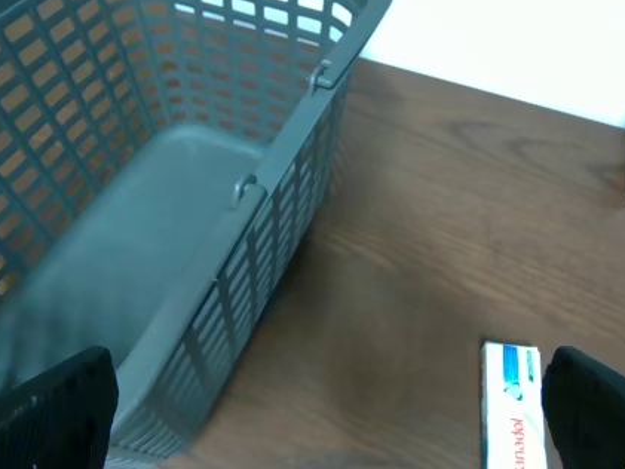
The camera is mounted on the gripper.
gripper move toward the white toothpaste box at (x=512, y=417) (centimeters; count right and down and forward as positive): (17, 29, 23)
